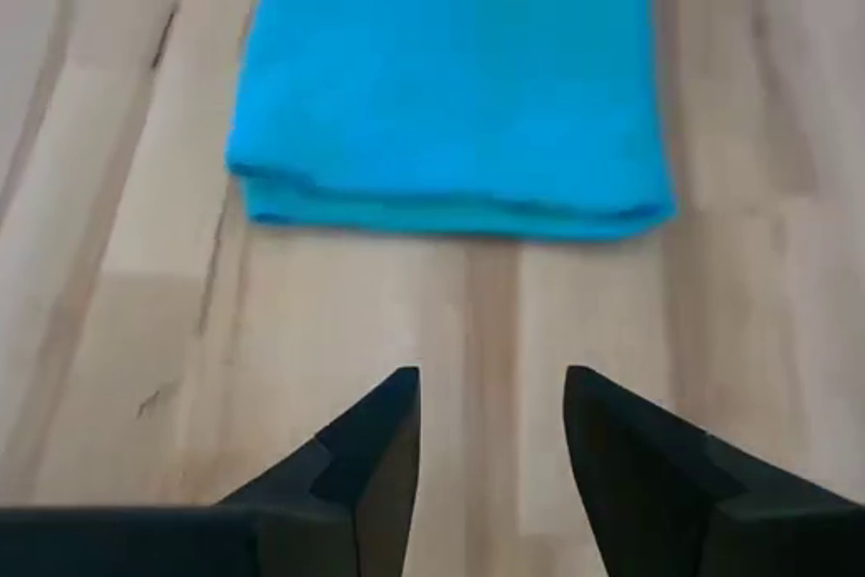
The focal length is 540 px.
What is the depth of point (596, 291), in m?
0.24
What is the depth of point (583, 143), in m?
0.27
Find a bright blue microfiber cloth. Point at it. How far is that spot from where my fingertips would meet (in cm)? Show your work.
Where the fingertips would meet: at (500, 393), depth ≈ 10.9 cm
Bright blue microfiber cloth: at (443, 115), depth ≈ 26.9 cm
Ahead = object depth − fingertip depth = 26.9 − 10.9 = 16.0 cm
Right of the fingertips ≈ -1.3 cm
Down from the fingertips ≈ -11.1 cm
Total distance = √(ahead² + right² + down²) = √(16.0² + (-1.3)² + (-11.1)²) = 19.5 cm
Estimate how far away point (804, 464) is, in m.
0.22
